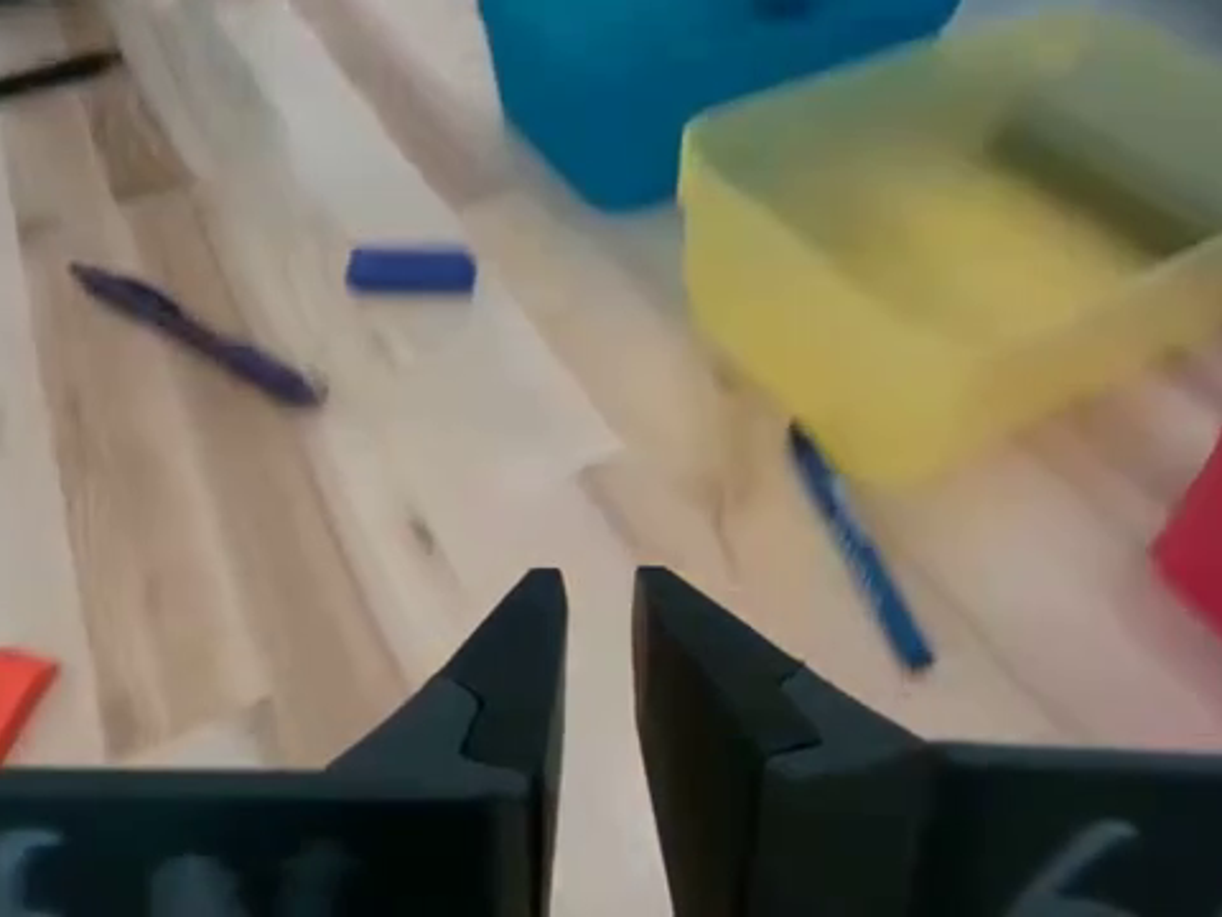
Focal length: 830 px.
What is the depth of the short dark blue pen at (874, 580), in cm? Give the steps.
Actual size ≈ 8.8 cm
Endpoints: (794, 428), (921, 669)
Size in pixels = sqrt((921 - 794)^2 + (669 - 428)^2) = 272 px
Distance from the camera = focal length * actual size / size in pixels = 830 * 8.8 / 272 = 26.9 cm
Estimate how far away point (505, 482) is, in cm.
27.5
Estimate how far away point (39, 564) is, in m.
0.26
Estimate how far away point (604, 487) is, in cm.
27.1
